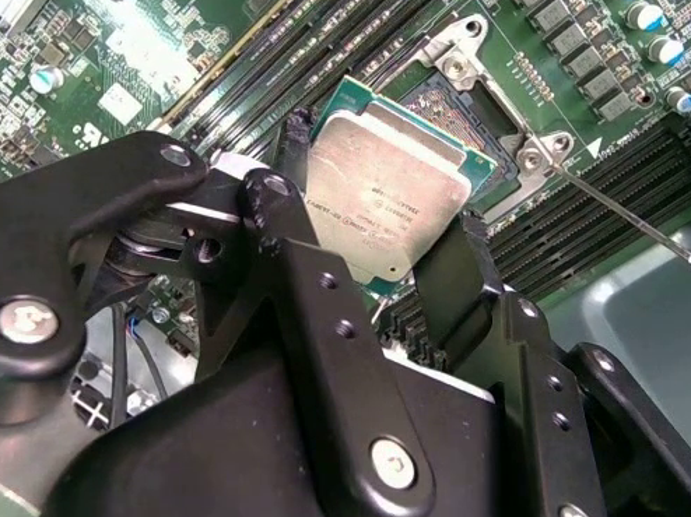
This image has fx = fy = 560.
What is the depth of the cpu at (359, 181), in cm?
15.0
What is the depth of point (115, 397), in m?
0.217
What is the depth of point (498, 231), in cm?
22.7
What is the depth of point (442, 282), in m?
0.141
